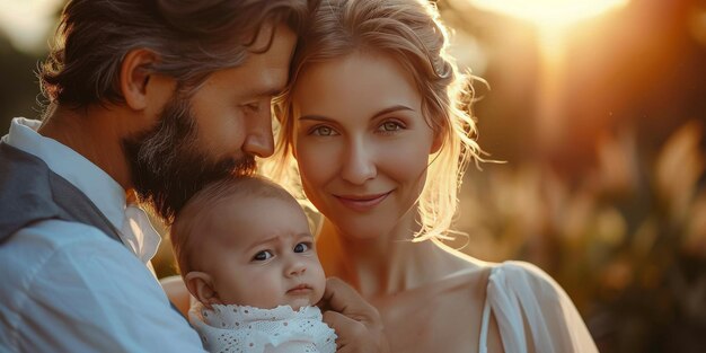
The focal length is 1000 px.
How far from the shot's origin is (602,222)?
691 centimetres

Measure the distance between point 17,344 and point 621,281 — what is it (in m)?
5.25

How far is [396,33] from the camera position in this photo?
3246mm

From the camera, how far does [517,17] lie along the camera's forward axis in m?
7.53

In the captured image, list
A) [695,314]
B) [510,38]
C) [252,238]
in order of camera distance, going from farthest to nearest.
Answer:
1. [510,38]
2. [695,314]
3. [252,238]

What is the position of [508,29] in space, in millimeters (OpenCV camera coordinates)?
(1219, -1152, 7855)

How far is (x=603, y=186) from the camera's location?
6.94 m

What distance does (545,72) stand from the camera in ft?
26.4

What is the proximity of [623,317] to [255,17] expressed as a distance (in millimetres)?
4807

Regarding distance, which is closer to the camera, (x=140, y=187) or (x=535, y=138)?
(x=140, y=187)

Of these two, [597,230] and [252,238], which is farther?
[597,230]

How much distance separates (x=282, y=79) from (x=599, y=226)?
4.45 meters

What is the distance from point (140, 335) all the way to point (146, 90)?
79 centimetres

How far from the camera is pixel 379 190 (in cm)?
323

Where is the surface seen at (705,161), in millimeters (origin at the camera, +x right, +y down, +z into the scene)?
(2324, -97, 6590)

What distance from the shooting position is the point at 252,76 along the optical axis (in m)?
2.88

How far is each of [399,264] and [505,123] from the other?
4785mm

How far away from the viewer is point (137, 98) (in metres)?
2.78

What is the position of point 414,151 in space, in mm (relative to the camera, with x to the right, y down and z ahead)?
(200, -81, 3254)

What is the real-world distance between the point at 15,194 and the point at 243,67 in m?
0.76

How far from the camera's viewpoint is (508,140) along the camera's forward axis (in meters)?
8.20

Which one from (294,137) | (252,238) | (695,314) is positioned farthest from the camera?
(695,314)

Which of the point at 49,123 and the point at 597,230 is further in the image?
the point at 597,230
